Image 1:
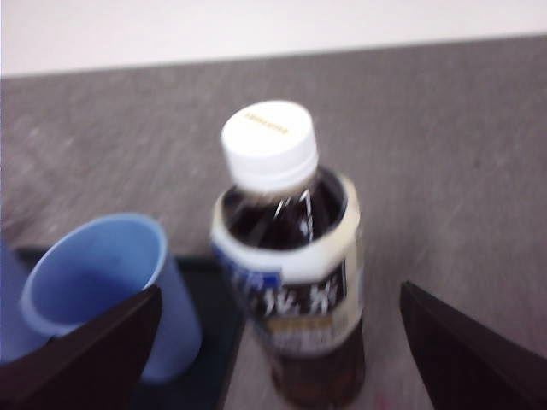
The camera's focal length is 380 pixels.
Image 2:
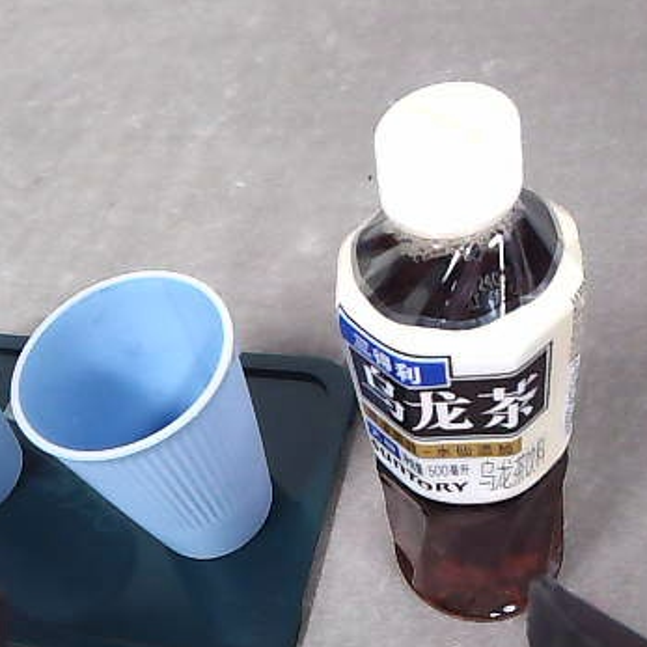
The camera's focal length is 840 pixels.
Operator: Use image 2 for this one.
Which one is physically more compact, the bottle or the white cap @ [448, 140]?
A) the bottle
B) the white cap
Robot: B
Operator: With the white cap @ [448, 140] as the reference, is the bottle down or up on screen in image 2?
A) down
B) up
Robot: A
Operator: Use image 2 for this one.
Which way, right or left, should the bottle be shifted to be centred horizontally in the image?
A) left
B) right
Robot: A
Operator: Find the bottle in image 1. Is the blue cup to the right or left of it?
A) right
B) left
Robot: B
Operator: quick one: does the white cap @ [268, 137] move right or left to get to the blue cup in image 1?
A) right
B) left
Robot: B
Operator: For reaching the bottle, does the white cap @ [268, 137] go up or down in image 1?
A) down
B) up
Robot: A
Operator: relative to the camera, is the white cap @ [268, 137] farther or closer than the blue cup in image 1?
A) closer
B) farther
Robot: A
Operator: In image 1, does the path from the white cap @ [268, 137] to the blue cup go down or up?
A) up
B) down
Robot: B
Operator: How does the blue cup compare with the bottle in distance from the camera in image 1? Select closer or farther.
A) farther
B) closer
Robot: A
